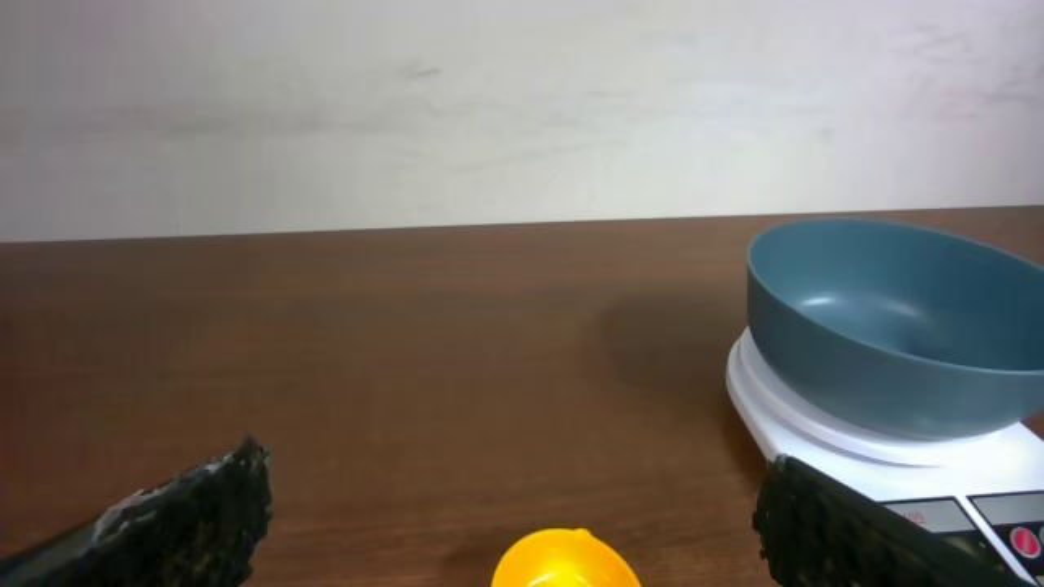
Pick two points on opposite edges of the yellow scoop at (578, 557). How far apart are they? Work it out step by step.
True size: about 5.2 cm
Opposite edges: (501, 557), (622, 557)
Size in pixels = 622 - 501 = 121 px
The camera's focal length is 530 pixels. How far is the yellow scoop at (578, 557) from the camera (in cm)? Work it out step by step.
Depth = focal length * true size / size in pixels = 530 * 5.2 / 121 = 22.8 cm
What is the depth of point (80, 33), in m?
0.497
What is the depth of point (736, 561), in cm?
26.0
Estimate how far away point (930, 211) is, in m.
0.650
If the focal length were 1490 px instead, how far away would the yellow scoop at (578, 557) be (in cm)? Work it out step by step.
Depth = focal length * true size / size in pixels = 1490 * 5.2 / 121 = 64.0 cm
